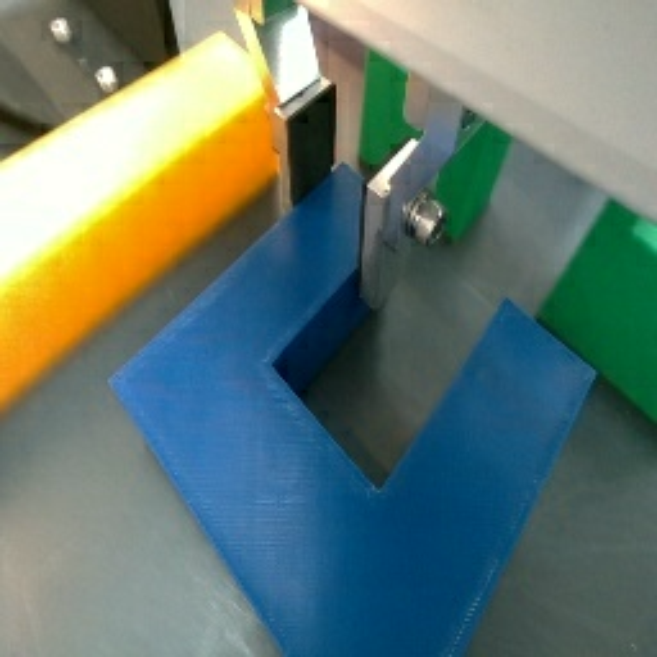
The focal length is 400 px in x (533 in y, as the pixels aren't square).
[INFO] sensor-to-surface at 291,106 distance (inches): 5.5
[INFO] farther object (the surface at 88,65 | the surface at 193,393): surface at 88,65
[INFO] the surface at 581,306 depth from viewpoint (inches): 5.7
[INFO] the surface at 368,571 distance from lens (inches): 4.1
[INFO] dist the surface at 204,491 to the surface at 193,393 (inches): 0.9
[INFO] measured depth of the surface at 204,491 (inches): 4.4
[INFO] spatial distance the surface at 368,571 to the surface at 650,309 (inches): 4.3
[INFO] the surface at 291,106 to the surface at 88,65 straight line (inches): 5.9
